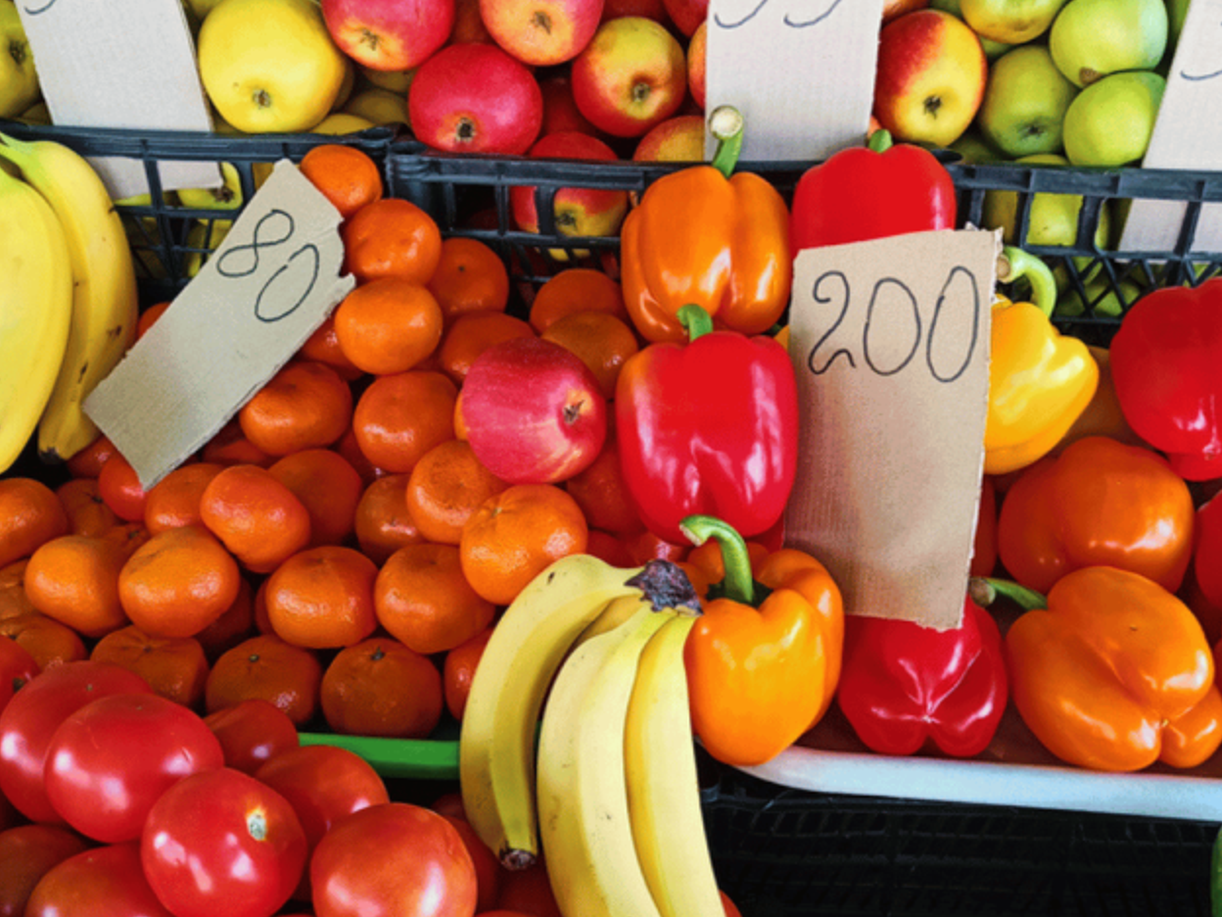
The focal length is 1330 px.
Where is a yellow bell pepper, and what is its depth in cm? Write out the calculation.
Location: (1031, 375)
Opposite edges: (1025, 467), (1036, 261)
Size in pixels = √((1036 − 1025)² + (467 − 261)²) = 206 px
Real size ≈ 9.2 cm
Depth = focal length × real size ÷ size in pixels = 1330 × 9.2 ÷ 206 = 59.4 cm
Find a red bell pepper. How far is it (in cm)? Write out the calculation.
Location: (707, 430)
Opposite edges: (686, 541), (705, 314)
Size in pixels = √((705 − 686)² + (541 − 314)²) = 228 px
Real size ≈ 9.7 cm
Depth = focal length × real size ÷ size in pixels = 1330 × 9.7 ÷ 228 = 56.6 cm
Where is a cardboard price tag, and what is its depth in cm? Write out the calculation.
Location: (893, 414)
Opposite edges: (890, 616), (897, 238)
Size in pixels = √((897 − 890)² + (616 − 238)²) = 378 px
Real size ≈ 16.0 cm
Depth = focal length × real size ÷ size in pixels = 1330 × 16.0 ÷ 378 = 56.3 cm
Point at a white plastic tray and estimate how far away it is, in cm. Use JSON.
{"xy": [1130, 794], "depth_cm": 52.4}
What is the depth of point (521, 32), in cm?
72.5
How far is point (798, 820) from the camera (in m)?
0.553
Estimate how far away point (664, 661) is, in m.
0.490
